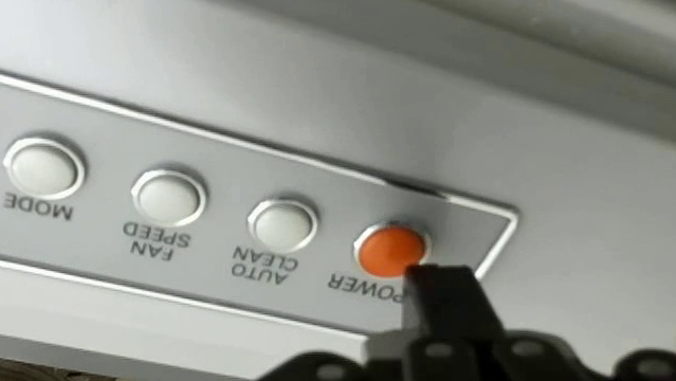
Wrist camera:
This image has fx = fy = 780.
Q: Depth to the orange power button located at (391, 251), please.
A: 0.176 m
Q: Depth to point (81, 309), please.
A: 0.180 m
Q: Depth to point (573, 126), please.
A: 0.163 m
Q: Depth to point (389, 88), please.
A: 0.153 m
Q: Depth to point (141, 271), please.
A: 0.174 m
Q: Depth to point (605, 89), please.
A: 0.168 m
